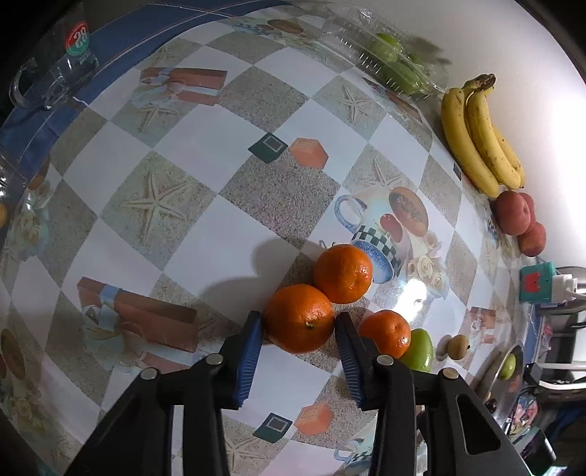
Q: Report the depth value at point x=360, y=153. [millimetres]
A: approx. 172 millimeters
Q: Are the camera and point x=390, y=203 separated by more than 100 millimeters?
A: yes
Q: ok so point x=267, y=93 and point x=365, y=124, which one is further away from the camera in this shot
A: point x=365, y=124
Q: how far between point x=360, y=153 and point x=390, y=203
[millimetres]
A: approx. 49 millimeters
